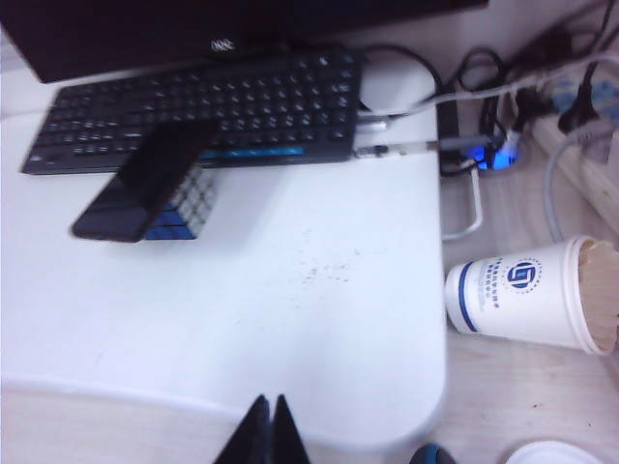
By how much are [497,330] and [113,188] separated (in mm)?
330

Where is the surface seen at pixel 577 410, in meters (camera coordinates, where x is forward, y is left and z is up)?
(0.292, -0.174, -0.119)

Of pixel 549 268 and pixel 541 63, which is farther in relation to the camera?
pixel 541 63

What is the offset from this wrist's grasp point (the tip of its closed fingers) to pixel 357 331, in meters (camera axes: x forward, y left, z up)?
(0.211, -0.038, -0.033)

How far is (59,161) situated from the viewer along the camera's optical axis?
0.557 m

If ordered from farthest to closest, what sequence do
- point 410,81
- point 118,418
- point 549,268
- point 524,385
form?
point 410,81, point 118,418, point 524,385, point 549,268

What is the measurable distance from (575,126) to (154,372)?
416 millimetres

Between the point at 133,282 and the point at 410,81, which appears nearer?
the point at 133,282

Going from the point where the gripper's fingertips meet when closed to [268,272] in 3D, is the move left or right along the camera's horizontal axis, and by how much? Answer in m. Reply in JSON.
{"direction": "left", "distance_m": 0.030}

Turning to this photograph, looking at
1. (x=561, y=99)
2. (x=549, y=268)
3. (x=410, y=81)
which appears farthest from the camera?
(x=410, y=81)

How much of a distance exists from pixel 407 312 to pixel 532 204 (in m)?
0.189

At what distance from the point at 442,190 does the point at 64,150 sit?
0.466m

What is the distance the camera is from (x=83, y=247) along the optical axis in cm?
44.9

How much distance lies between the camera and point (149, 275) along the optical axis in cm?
39.7

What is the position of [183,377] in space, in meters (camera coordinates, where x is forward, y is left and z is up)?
(0.314, 0.094, -0.104)

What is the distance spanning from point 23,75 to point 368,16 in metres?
0.565

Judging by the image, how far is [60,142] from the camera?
570 millimetres

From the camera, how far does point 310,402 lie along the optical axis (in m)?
0.279

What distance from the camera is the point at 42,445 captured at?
1.183 ft

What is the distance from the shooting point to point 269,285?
35.4 cm

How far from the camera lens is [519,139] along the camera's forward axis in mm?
448

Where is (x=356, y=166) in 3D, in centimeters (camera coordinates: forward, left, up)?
(43.4, -4.1, 6.3)

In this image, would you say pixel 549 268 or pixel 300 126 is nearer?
pixel 549 268

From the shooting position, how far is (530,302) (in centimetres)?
27.5

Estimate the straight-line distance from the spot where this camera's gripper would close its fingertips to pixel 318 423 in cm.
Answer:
19.1

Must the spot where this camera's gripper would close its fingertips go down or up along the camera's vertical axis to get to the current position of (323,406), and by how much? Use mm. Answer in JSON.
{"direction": "down", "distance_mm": 73}

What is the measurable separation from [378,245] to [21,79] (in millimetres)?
667
